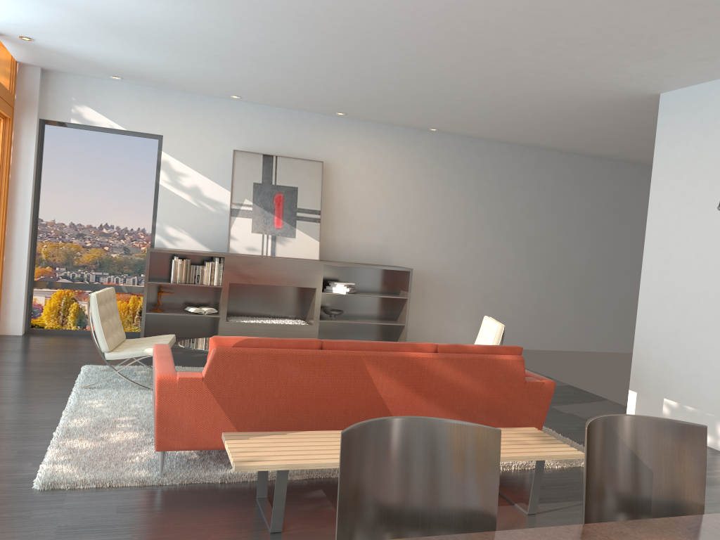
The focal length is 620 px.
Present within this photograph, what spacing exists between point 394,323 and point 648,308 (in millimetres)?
3313

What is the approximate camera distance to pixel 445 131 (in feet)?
29.5

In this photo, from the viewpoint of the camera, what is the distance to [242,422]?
360cm

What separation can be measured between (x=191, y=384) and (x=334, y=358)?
82cm

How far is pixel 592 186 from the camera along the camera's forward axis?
10.1 metres

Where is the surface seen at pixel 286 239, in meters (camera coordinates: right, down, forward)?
(-0.96, -0.33, 8.13)

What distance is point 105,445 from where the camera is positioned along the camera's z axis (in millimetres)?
3955

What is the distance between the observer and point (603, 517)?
197 centimetres

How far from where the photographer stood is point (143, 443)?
13.2ft

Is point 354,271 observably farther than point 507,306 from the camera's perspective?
No

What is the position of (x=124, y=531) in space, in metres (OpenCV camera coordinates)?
(-1.11, 1.26, 2.94)

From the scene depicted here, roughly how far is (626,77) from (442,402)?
3.58 m

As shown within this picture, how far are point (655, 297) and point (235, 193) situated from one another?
501 centimetres

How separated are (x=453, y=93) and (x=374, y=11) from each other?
2344mm

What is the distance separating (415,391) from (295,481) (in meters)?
0.90

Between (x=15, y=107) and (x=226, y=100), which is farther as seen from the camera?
(x=226, y=100)

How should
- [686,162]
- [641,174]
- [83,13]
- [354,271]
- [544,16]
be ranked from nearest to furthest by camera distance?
[544,16] < [83,13] < [686,162] < [354,271] < [641,174]

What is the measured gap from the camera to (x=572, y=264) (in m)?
10.0

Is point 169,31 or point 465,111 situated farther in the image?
point 465,111

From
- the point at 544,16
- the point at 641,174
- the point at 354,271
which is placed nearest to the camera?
the point at 544,16

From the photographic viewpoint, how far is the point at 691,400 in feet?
17.9

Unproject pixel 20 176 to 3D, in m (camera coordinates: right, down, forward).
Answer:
(-3.95, -1.03, 7.26)

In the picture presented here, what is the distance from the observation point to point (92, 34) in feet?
18.9
